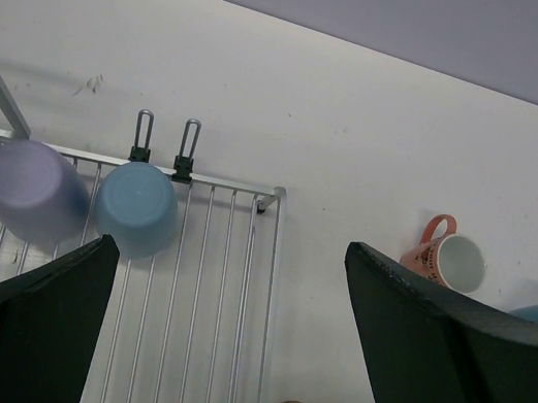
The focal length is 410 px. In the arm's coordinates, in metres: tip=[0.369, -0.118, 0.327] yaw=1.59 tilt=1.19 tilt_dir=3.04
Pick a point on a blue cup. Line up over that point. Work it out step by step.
Blue cup: pixel (136, 208)
Going straight down, the gripper lands at: (155, 295)
Offset right in the picture ~ -0.032 m
Offset up in the picture ~ 0.055 m
Picture right, in the arm's axes = (cos(yaw), sin(yaw)) = (cos(1.59), sin(1.59)) = (-0.019, 1.000)
Picture up, in the arm's axes = (-sin(yaw), cos(yaw)) = (-1.000, -0.019)
Move = offset right * picture right + offset up * picture up = -0.032 * (-0.019, 1.000) + 0.055 * (-1.000, -0.019) = (-0.054, -0.033) m
Target = tip + move = (0.369, -0.118) + (-0.054, -0.033) = (0.315, -0.151) m
Length of the move = sqrt((-0.054)**2 + (-0.033)**2) = 0.063 m
Lined up to begin with (within 0.02 m)? 0.063 >= 0.02, so no
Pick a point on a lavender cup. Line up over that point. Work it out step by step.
Lavender cup: pixel (33, 188)
Going straight down, the gripper lands at: (155, 295)
Offset right in the picture ~ -0.105 m
Offset up in the picture ~ 0.063 m
Picture right, in the arm's axes = (cos(yaw), sin(yaw)) = (cos(1.59), sin(1.59)) = (-0.019, 1.000)
Picture up, in the arm's axes = (-sin(yaw), cos(yaw)) = (-1.000, -0.019)
Move = offset right * picture right + offset up * picture up = -0.105 * (-0.019, 1.000) + 0.063 * (-1.000, -0.019) = (-0.061, -0.106) m
Target = tip + move = (0.369, -0.118) + (-0.061, -0.106) = (0.308, -0.224) m
Length of the move = sqrt((-0.061)**2 + (-0.106)**2) = 0.122 m
Lined up to begin with (within 0.02 m)? 0.122 >= 0.02, so no
